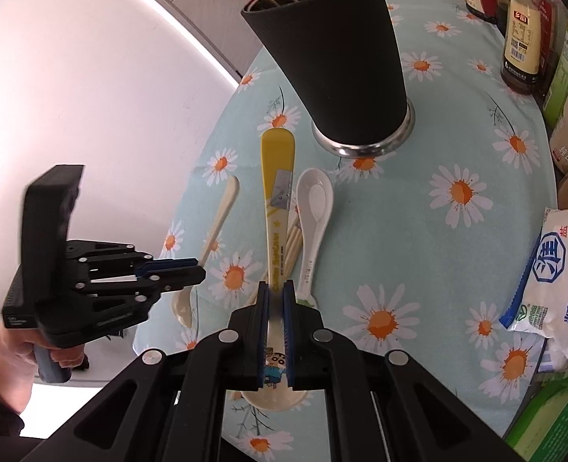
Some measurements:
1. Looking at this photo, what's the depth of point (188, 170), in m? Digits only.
1.543
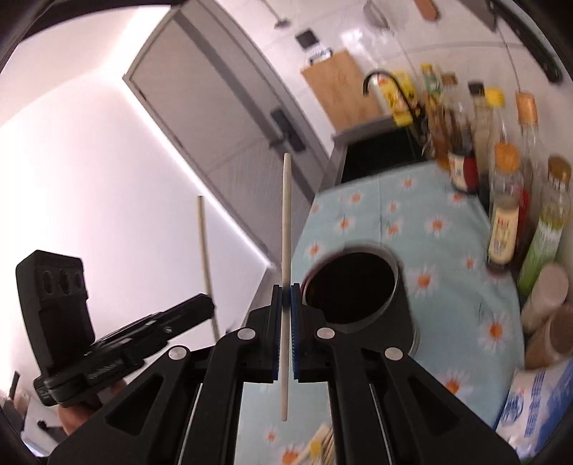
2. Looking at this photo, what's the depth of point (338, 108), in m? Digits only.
0.895
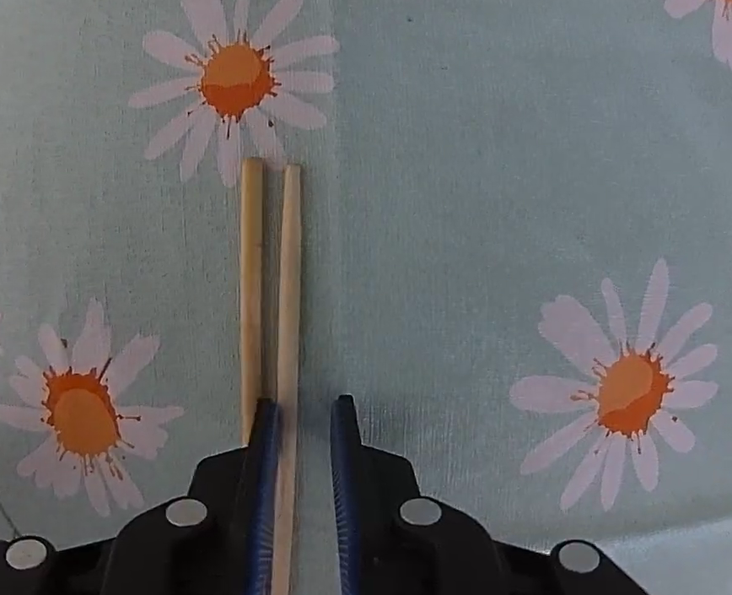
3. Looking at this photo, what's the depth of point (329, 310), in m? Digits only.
0.127
